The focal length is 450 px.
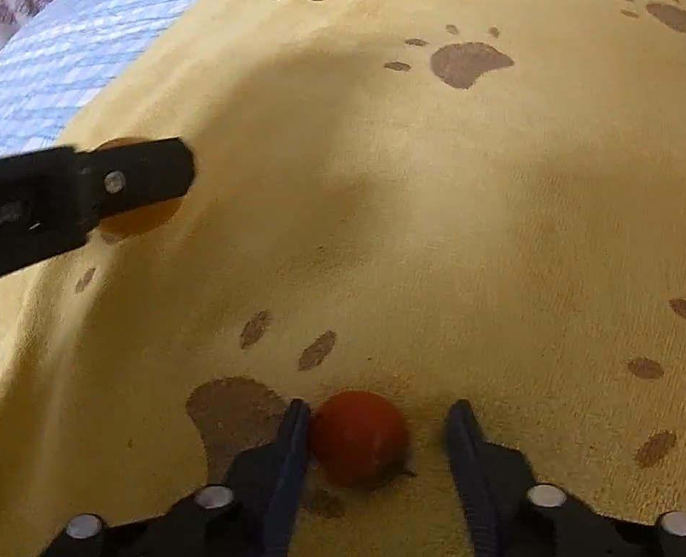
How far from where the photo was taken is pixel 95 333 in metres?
0.162

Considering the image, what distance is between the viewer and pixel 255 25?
0.865 feet

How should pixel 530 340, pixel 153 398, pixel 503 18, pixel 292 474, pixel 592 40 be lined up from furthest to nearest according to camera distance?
1. pixel 503 18
2. pixel 592 40
3. pixel 153 398
4. pixel 530 340
5. pixel 292 474

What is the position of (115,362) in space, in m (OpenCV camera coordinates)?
(-0.088, 0.031, 0.154)

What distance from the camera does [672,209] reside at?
0.427 ft

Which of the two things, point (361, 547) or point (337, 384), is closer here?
point (361, 547)

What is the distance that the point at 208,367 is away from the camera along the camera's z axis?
0.146 meters

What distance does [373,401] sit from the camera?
116 mm

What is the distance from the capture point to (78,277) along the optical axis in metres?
0.179

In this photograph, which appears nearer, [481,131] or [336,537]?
[336,537]

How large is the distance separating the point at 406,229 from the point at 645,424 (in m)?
0.101

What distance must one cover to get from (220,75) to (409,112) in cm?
12.1

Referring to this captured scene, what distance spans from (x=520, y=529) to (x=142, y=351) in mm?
140

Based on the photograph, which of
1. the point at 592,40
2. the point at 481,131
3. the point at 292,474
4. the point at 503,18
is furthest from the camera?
the point at 503,18

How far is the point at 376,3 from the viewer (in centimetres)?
24.7

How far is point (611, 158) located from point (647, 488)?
0.122 metres

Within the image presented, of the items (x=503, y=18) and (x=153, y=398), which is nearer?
(x=153, y=398)

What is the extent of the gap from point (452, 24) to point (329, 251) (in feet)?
0.525

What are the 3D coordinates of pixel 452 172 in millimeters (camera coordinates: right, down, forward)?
(41, -40, 161)

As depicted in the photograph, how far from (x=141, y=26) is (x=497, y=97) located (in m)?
0.359

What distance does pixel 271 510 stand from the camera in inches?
2.98

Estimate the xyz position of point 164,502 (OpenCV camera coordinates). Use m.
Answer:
(-0.060, 0.071, 0.124)

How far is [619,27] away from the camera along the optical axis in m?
0.193
